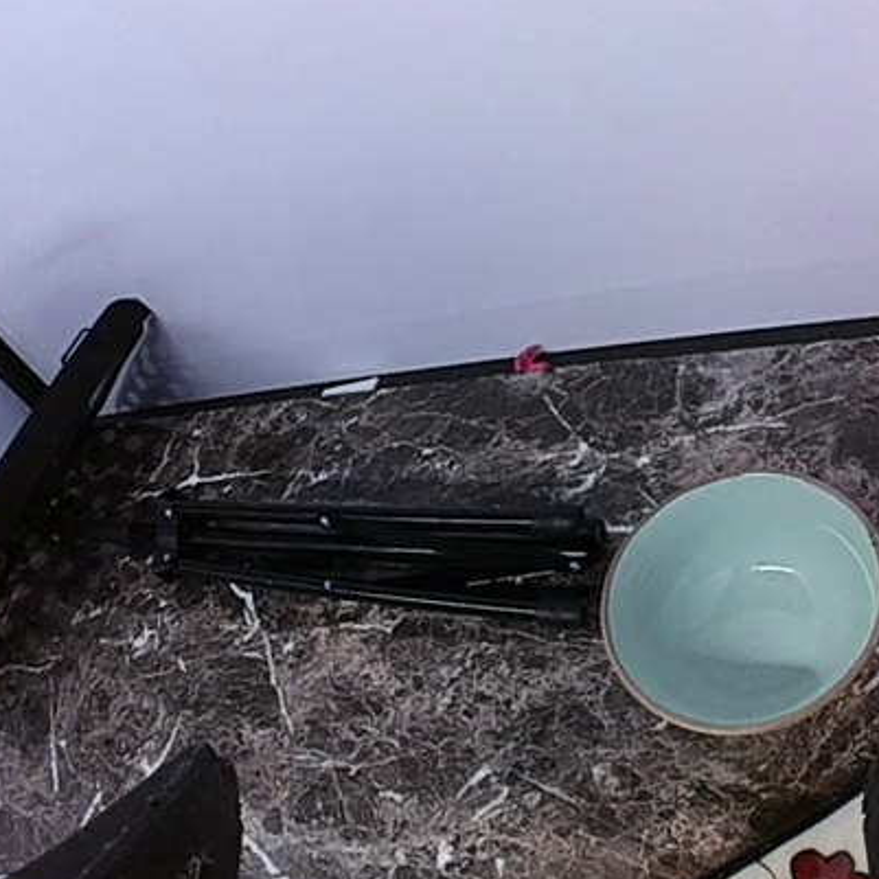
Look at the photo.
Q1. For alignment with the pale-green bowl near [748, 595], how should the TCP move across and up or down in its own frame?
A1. To center the pale-green bowl near [748, 595] on the tool axis, the gripper moves 0.088 meters to the right and 0.125 meters down.

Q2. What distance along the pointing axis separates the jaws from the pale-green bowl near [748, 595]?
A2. 0.196 meters in the pointing direction.

